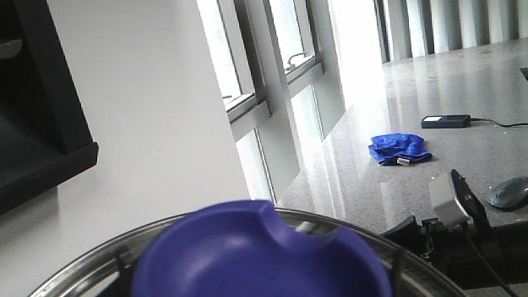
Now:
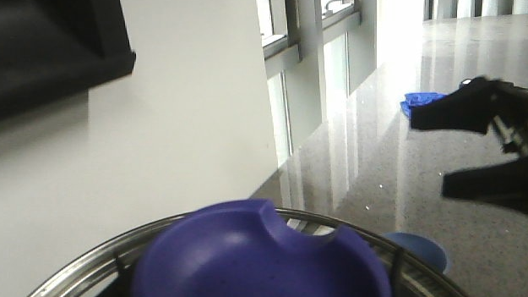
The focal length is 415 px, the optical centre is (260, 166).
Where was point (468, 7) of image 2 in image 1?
[421, 46]
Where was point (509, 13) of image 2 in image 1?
[460, 47]
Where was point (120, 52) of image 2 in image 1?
[82, 145]
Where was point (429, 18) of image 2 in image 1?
[387, 60]
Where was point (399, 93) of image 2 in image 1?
[367, 136]
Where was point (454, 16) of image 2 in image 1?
[409, 56]
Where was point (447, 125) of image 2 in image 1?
moved
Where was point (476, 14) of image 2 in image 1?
[429, 52]
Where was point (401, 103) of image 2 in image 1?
[369, 147]
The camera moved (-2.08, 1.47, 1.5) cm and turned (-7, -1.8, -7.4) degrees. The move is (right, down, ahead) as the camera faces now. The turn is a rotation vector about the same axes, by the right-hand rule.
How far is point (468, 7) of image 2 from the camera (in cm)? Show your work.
Match in image 1: (421, 46)
Lens distortion: small
Corrected for the turn = (421, 46) rotated by (7, 1.8, 7.4) degrees = (462, 11)
Disparity in x = 462 - 468 = -6 px, too small to triangulate
Depth ≈ 218.3 cm
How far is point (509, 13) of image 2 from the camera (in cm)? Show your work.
Match in image 1: (460, 47)
Lens distortion: small
Corrected for the turn = (460, 47) rotated by (7, 1.8, 7.4) degrees = (503, 17)
Disparity in x = 503 - 509 = -6 px, too small to triangulate
Depth ≈ 212.1 cm
